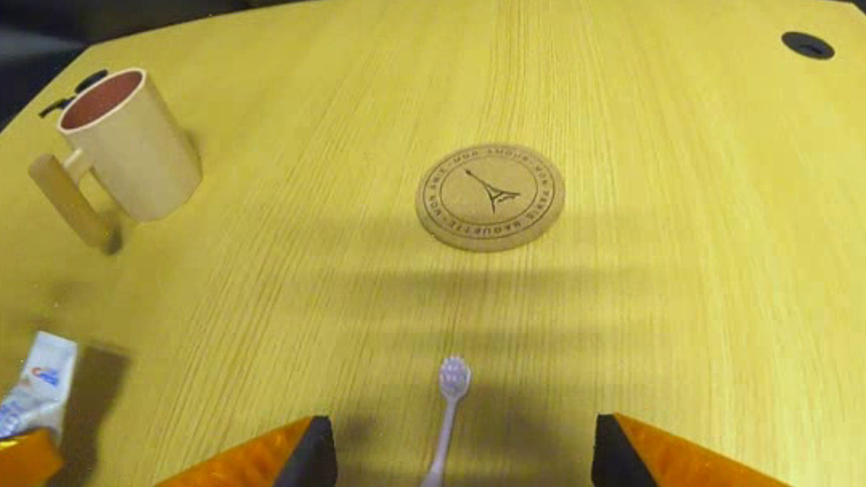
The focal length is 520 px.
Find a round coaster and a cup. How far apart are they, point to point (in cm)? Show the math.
Round coaster: pixel (492, 193), depth ~ 32.4 cm
Cup: pixel (127, 145), depth ~ 30.5 cm
Offset across the image ~ 25.0 cm
Depth offset = 32.4 - 30.5 = 1.9 cm
Straight-line distance = sqrt(offset across the image**2 + depth offset**2) = sqrt(25.0**2 + 1.9**2) = 25.1 cm
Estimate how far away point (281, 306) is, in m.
0.286
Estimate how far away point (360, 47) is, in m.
0.489
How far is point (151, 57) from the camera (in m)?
0.581
